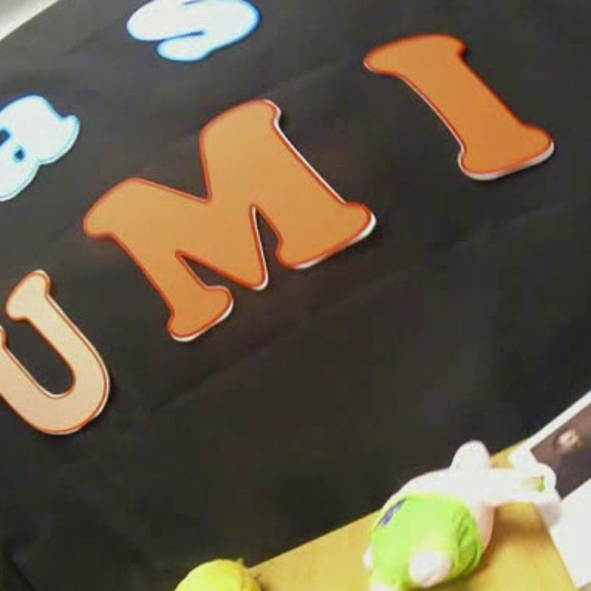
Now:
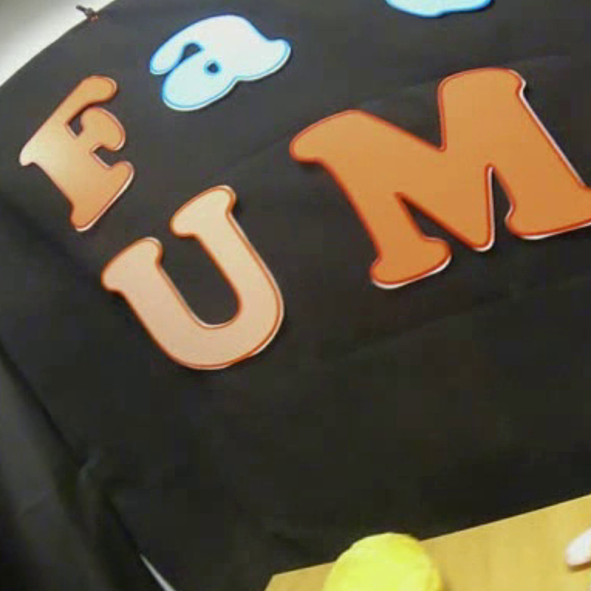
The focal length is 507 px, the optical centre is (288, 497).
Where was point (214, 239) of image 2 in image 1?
[41, 319]
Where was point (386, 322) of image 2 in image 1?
[196, 368]
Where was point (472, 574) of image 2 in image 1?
[298, 587]
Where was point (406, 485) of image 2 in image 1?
[255, 511]
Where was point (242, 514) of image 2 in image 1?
[122, 555]
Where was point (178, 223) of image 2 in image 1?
[12, 308]
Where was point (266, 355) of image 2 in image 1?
[105, 415]
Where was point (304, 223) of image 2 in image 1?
[110, 291]
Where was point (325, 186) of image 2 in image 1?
[118, 256]
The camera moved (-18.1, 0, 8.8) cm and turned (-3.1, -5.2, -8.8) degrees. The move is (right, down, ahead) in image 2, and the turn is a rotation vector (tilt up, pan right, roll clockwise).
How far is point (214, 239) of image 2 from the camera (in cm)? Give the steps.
Match in image 1: (41, 319)
Lens distortion: too large to triangulate
Depth ≈ 67.6 cm
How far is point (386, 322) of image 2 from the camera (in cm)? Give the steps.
Match in image 1: (196, 368)
Lens distortion: too large to triangulate
Depth ≈ 66.7 cm
